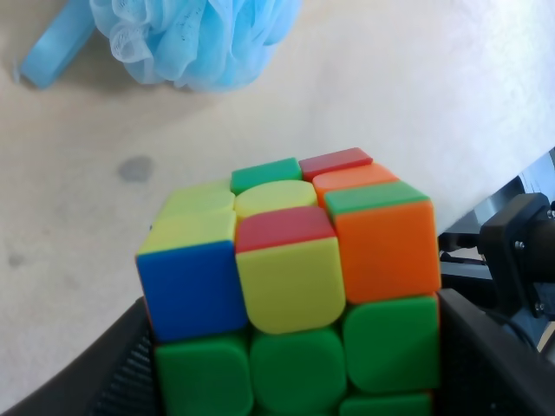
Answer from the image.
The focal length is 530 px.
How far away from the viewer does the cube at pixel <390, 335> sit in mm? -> 100
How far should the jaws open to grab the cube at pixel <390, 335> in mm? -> 18
